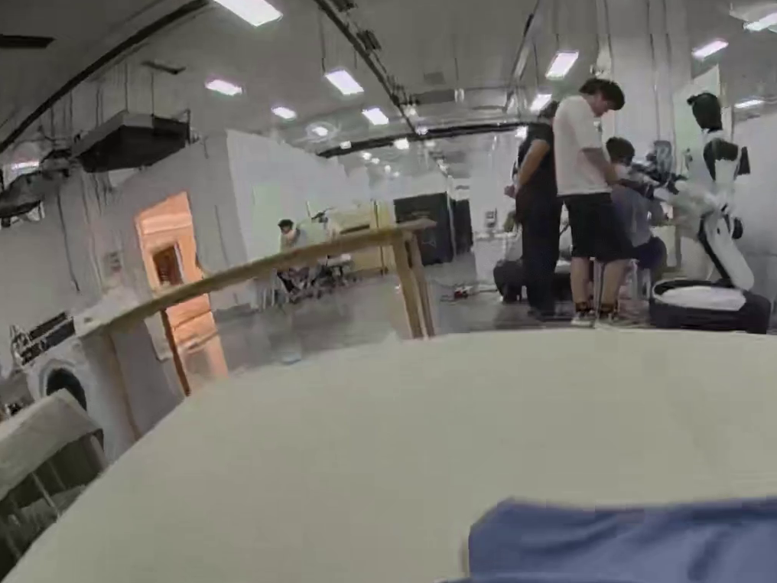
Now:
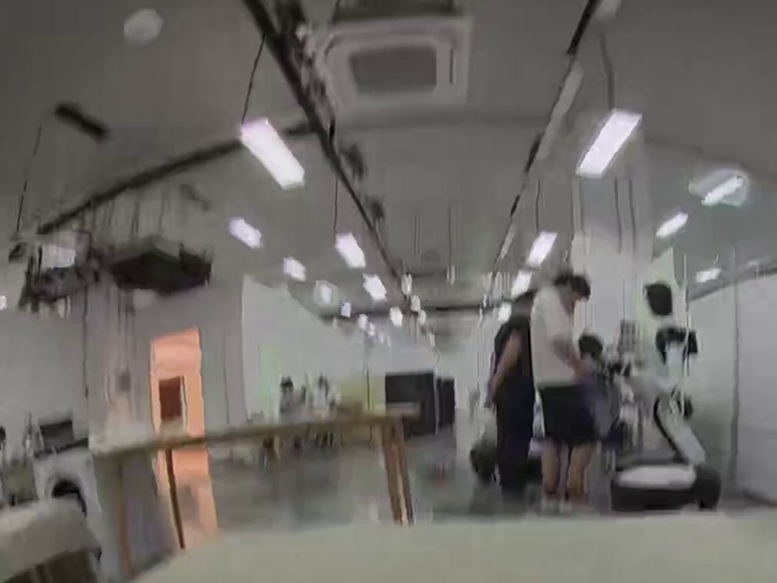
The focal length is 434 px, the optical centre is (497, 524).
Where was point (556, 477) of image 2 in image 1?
[588, 294]
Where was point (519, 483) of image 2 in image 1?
[547, 302]
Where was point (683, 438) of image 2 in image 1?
[731, 260]
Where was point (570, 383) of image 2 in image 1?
[600, 192]
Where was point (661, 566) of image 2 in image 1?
[740, 388]
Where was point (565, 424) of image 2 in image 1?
[596, 236]
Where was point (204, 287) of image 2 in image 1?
[185, 148]
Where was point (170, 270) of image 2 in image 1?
[146, 139]
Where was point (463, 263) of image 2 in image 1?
[472, 85]
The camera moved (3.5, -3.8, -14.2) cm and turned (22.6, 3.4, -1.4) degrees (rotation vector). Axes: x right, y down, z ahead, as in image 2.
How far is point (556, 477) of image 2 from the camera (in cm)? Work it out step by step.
Match in image 1: (588, 294)
Lens distortion: too large to triangulate
Estimated depth ≈ 298.1 cm
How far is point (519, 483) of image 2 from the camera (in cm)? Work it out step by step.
Match in image 1: (547, 302)
Lens distortion: too large to triangulate
Estimated depth ≈ 336.2 cm
